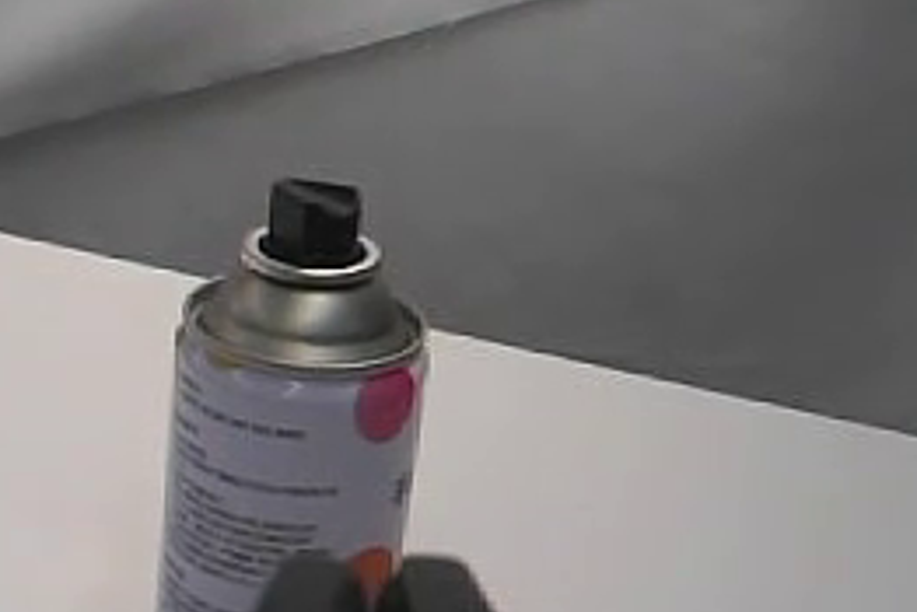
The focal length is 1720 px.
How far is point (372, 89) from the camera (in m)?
1.01
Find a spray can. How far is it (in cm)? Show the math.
Position in the image: (295, 351)
Opposite edges: (172, 457), (409, 473)
Apparent span = sqrt((409 - 172)^2 + (473 - 457)^2) = 238 px
Real span: about 5.6 cm
Depth = focal length * real span / apparent span = 1720 * 5.6 / 238 = 40.5 cm
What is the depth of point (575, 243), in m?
1.01
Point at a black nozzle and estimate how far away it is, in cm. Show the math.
Position in the image: (313, 211)
Opposite edges: (267, 223), (358, 223)
Apparent span = 358 - 267 = 91 px
Real span: about 2.1 cm
Depth = focal length * real span / apparent span = 1720 * 2.1 / 91 = 39.7 cm
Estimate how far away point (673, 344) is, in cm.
101.5
